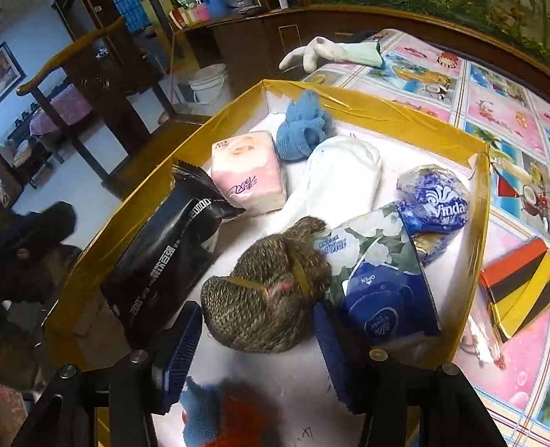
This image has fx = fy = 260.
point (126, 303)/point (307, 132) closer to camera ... Point (126, 303)
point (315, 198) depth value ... 179 millimetres
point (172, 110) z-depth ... 953 millimetres
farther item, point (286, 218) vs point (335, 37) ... Point (335, 37)
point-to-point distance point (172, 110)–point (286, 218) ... 1007 millimetres
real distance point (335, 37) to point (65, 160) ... 2978 millimetres
